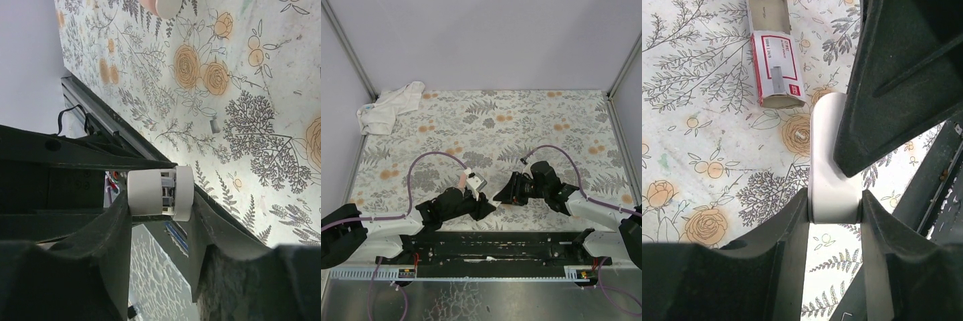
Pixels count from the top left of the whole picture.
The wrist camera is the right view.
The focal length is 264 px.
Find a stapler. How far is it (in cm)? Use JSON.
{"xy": [825, 189], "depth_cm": 11.7}
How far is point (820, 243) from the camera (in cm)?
7.7
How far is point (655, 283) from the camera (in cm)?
3.1
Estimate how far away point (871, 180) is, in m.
0.246
